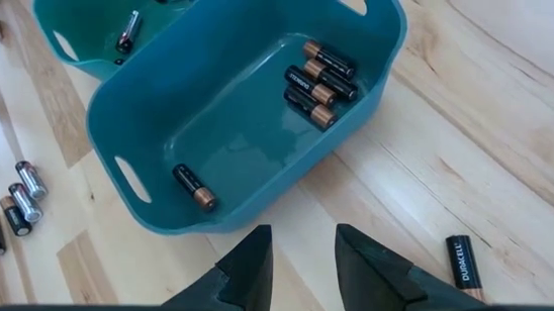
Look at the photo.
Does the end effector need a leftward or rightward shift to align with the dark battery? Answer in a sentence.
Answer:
The dark battery lies to the gripper's right.
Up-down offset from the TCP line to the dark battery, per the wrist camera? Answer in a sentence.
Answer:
Relative to where the jaws point in the wrist view, the dark battery is 5.7cm down.
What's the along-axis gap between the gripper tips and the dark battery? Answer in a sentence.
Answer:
The forward offset of the dark battery from the gripper's fingertips along the gripper's pointing direction is 7.1cm.
